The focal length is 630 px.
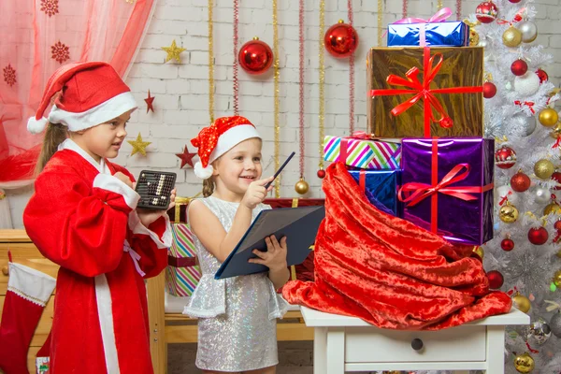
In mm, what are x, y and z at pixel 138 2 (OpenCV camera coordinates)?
(-729, -951, 3268)

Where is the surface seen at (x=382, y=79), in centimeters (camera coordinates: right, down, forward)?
(26, -27, 160)

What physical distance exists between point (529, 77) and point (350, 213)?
1.75 meters

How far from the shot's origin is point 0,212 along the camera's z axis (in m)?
3.21

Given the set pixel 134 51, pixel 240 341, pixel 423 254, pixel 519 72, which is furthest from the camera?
pixel 134 51

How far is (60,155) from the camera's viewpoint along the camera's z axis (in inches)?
71.7

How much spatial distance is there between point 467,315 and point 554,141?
6.18 feet

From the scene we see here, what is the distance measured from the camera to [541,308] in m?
3.06

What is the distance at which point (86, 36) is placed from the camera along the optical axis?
10.6ft

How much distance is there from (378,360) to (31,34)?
2608mm

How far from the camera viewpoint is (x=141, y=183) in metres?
1.86

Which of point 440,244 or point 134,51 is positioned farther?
point 134,51

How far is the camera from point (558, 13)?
3.60 meters

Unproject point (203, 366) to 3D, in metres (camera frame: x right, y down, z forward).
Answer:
(-0.25, 0.58, 2.04)

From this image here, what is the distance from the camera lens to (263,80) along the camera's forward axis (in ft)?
11.3

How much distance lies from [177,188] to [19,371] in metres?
1.20

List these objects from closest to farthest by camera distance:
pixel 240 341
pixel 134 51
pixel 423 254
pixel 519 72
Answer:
pixel 423 254
pixel 240 341
pixel 519 72
pixel 134 51

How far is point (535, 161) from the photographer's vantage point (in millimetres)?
2887

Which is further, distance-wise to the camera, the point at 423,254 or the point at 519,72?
the point at 519,72

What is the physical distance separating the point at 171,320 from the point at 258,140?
48.2 inches

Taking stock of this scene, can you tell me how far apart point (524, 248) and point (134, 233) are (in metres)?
1.93

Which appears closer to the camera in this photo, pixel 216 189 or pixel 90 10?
pixel 216 189

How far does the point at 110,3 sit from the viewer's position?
10.6 feet
